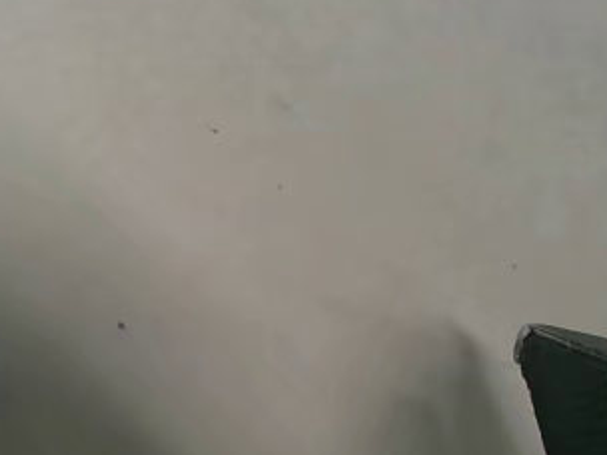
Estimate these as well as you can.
How far does pixel (x=550, y=428) lie from the point of view of this shot? A rough figure will do. Don't use digits.
Answer: Nine centimetres.
the depth at pixel (x=22, y=186)? A rough figure will do. Don't use digits.
Answer: Eleven centimetres.
Pixel (x=54, y=92) is how far from the camera? A rough figure will do. Don't use digits.
Answer: Thirteen centimetres.
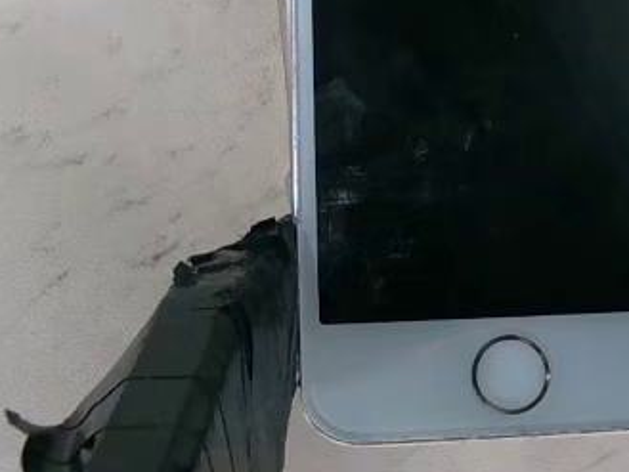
How far does pixel (x=543, y=337) lie from the point of view of this shot? A rough figure will do. Don't use digits.
Answer: Ten centimetres.
the depth at pixel (x=410, y=228)? A rough figure will do. Don't use digits.
Answer: Ten centimetres.
Pixel (x=10, y=400) is how far from the camera? A rough figure will do. Don't use digits.
Answer: Thirteen centimetres.
